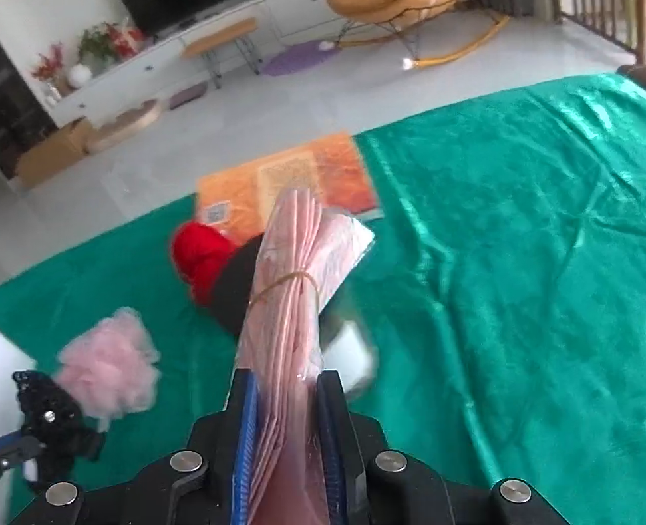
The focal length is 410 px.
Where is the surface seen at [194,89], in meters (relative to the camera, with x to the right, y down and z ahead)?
(-0.821, -1.150, 2.449)

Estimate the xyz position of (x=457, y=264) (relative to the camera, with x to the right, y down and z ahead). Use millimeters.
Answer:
(118, 1, 349)

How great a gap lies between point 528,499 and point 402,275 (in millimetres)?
300

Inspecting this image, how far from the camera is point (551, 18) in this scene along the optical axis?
5.771 feet

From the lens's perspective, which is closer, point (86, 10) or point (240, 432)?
point (240, 432)

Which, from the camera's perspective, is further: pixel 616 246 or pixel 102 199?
pixel 102 199

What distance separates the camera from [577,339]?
26.8 centimetres

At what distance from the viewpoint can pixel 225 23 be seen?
7.394 feet

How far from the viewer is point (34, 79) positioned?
226.4 centimetres

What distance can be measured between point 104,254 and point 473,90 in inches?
59.84

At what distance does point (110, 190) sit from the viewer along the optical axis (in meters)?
1.95

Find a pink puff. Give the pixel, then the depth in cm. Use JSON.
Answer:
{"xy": [110, 360], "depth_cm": 31.2}

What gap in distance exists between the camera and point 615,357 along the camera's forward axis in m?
0.25

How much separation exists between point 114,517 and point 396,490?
5.4 cm

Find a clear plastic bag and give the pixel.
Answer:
(297, 274)

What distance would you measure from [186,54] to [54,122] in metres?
1.24

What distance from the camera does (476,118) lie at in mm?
480

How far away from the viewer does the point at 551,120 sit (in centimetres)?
43.7

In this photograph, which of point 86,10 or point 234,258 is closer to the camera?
point 234,258
